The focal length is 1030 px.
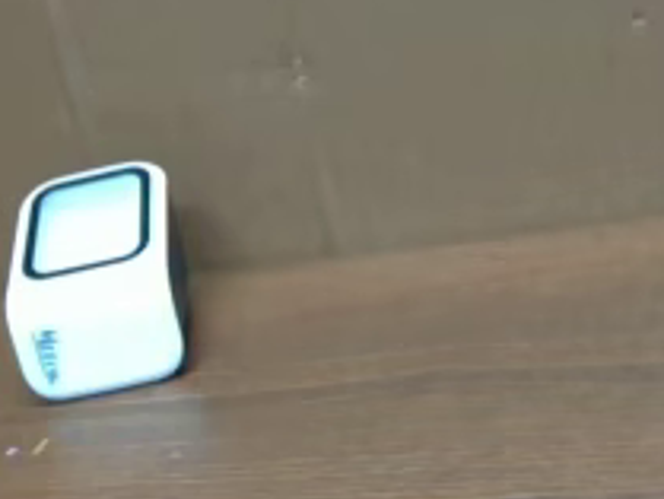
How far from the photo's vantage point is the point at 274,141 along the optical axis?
2.077 feet

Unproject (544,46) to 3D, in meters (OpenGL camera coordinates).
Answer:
(0.116, 0.111, -0.577)

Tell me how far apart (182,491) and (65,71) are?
30.9 cm

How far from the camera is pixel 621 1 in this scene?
0.560 meters

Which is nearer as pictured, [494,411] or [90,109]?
[494,411]

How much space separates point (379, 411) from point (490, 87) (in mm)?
215

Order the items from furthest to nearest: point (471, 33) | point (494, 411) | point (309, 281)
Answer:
point (309, 281) > point (471, 33) > point (494, 411)

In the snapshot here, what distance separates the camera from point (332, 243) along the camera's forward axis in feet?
2.147

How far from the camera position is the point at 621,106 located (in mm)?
583

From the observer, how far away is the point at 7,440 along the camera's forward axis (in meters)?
0.523

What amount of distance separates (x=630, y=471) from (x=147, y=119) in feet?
1.238

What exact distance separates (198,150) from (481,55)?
0.184 metres

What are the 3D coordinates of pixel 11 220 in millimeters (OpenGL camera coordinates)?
(-220, 19, -699)

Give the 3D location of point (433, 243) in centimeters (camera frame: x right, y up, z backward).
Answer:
(6.2, 0.3, -63.6)

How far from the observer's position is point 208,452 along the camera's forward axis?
0.470 m

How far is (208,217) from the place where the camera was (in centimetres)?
66.5

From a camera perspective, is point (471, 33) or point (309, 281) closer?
point (471, 33)

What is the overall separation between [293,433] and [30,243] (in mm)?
199

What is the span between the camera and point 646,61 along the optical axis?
1.871 feet

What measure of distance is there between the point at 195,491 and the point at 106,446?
72 mm

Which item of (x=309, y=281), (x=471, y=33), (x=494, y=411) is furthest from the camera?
(x=309, y=281)

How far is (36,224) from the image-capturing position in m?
0.579
